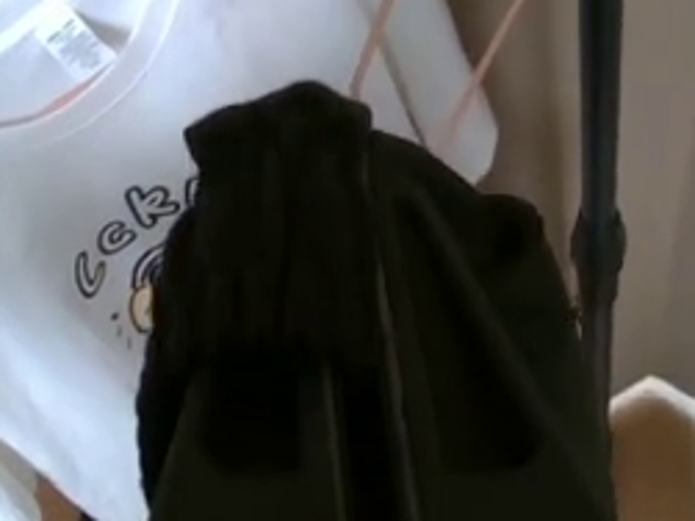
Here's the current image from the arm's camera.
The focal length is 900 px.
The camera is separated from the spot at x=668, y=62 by 75.4 centimetres.
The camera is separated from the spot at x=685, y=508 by 129.5 centimetres.
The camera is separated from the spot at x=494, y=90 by 76.4 centimetres.
